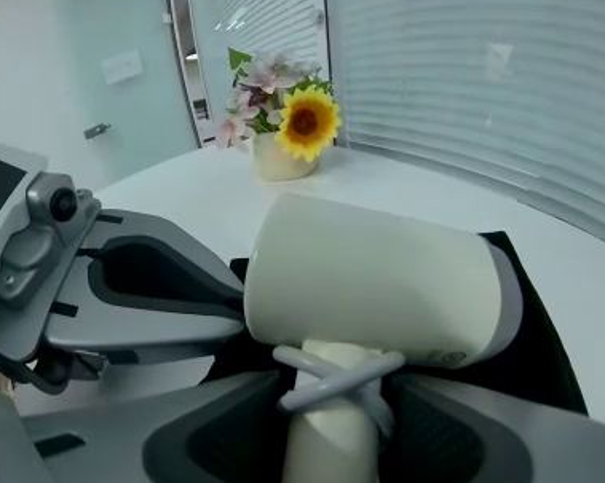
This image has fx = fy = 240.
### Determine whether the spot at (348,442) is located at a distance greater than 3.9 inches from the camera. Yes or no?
No

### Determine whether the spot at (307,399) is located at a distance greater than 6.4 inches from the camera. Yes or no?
No

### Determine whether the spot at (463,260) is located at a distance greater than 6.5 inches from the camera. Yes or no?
No

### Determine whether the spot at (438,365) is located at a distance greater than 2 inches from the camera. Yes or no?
Yes

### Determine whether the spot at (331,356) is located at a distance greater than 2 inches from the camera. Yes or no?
Yes

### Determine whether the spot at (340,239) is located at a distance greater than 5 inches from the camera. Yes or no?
No

